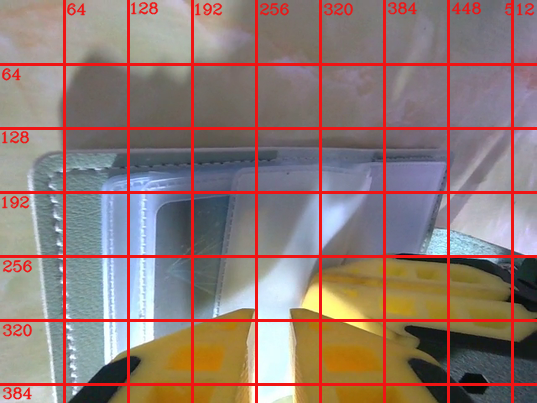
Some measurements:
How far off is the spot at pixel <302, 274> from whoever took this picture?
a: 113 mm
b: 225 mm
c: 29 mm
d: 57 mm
a: 113 mm
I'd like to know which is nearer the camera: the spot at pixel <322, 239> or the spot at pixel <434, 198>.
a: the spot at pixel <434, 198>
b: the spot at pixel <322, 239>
b: the spot at pixel <322, 239>
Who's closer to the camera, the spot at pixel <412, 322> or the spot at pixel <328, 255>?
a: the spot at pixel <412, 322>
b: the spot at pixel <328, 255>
a: the spot at pixel <412, 322>
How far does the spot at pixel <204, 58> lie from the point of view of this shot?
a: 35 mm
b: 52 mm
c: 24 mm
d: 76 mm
d: 76 mm
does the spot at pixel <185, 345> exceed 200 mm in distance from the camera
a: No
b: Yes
a: No
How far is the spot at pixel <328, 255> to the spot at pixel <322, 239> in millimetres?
10 mm
